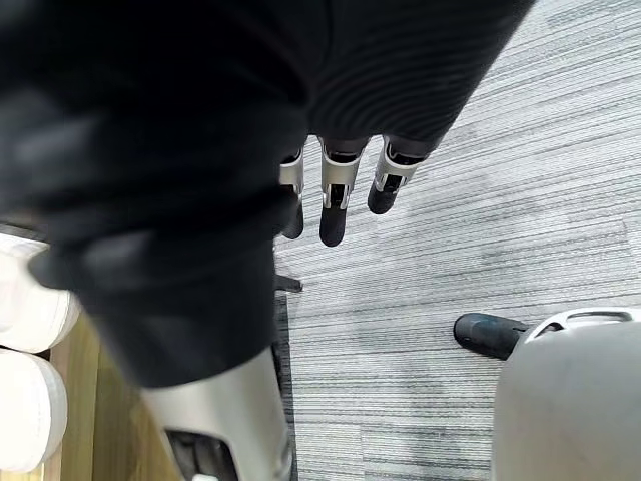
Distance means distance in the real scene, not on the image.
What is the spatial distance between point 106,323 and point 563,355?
19.4cm

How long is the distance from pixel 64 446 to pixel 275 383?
0.973 feet

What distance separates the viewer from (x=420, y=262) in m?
0.542

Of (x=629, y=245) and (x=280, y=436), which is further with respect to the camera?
(x=629, y=245)

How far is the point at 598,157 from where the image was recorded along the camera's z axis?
1.484 ft

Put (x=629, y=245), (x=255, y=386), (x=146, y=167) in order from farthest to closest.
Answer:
(x=629, y=245)
(x=255, y=386)
(x=146, y=167)

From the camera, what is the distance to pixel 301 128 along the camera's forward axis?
0.055 meters

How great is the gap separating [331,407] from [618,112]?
26.76 inches

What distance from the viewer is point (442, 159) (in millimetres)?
552

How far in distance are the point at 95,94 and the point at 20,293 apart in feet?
0.969

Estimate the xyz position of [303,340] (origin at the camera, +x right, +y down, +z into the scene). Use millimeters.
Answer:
(-16, 178, 618)

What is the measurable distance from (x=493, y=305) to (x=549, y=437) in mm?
391

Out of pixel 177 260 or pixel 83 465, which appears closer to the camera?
pixel 177 260

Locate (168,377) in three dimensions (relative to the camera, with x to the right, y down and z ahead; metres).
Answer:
(-0.026, 0.022, 0.054)

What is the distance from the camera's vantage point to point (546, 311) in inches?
17.79

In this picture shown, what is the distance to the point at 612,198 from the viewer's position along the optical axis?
437 mm

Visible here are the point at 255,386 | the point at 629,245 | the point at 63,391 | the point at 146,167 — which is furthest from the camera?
the point at 629,245

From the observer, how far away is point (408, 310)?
1.766ft

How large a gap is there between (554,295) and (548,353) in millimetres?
375

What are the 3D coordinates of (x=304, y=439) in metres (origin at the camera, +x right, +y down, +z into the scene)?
(-0.013, 0.360, 0.584)

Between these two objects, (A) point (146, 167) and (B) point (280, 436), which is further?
(B) point (280, 436)

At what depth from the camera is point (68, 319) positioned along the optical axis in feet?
0.761

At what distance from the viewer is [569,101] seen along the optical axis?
48.1 cm
